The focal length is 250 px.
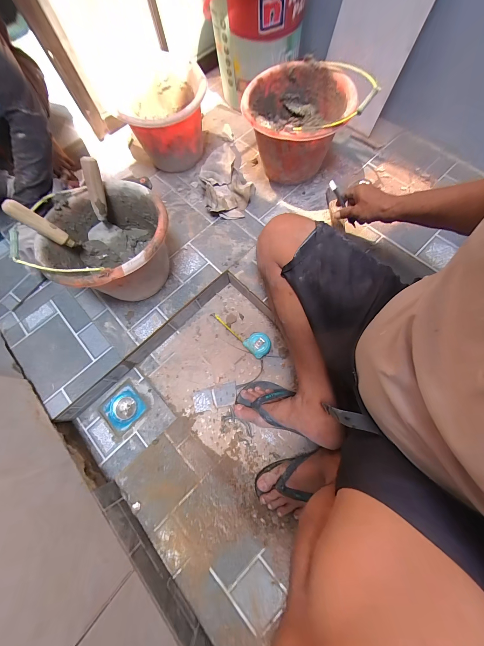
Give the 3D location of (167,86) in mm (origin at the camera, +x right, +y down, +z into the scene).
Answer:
(-251, -798, 836)

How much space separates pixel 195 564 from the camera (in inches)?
22.22

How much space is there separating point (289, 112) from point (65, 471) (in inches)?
45.77

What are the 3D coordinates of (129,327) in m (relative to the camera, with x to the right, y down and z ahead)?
(-0.310, 0.011, 0.681)

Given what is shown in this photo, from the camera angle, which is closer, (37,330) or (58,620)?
(58,620)

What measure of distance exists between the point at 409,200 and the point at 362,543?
1.859 ft

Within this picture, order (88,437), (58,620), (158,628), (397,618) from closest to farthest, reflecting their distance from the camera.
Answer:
(397,618) → (58,620) → (158,628) → (88,437)

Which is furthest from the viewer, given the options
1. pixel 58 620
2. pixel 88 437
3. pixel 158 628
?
pixel 88 437

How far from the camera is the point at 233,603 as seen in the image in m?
0.529

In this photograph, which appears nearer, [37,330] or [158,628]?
[158,628]

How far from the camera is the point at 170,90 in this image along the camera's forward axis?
85.4 centimetres

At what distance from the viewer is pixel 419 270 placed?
0.681m

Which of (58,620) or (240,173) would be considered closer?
(58,620)

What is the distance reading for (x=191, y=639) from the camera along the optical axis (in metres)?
0.484

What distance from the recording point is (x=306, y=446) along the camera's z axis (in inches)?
24.56

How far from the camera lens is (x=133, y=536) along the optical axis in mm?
549

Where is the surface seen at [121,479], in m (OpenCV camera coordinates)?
(-0.306, 0.397, 0.627)

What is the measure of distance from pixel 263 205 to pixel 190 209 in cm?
23.4

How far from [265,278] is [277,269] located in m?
0.034

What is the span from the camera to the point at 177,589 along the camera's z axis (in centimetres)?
54.6

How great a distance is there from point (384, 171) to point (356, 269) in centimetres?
56.2

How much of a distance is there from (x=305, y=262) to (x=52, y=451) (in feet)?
2.201

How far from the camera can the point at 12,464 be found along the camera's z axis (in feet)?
1.457
